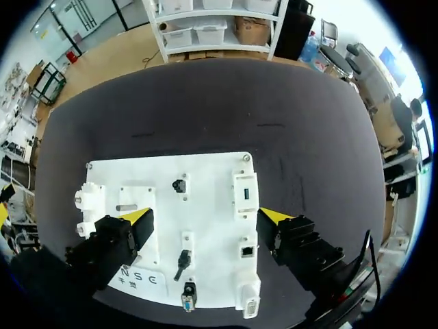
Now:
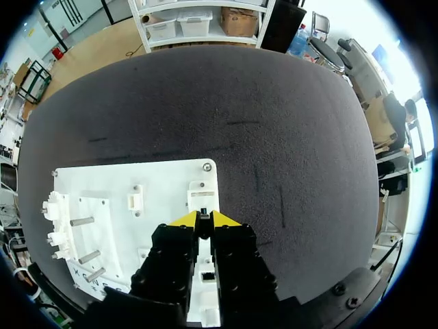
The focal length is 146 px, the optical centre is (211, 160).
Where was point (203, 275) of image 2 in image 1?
[243, 250]
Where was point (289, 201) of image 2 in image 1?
[308, 189]
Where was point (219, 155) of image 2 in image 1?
[252, 150]
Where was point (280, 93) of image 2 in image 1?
[297, 101]
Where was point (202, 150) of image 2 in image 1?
[238, 146]
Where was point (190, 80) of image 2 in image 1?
[224, 88]
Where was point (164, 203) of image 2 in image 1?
[208, 188]
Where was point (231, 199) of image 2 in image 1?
[263, 185]
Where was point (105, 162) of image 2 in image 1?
[148, 154]
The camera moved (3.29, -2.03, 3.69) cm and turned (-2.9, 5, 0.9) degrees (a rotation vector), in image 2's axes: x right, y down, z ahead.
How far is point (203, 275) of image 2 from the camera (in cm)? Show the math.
Match in image 1: (243, 250)
Lens distortion: too large to triangulate
Estimated depth ≈ 11.8 cm
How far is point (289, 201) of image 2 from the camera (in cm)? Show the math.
Match in image 1: (308, 189)
Lens distortion: too large to triangulate
Estimated depth ≈ 16.4 cm
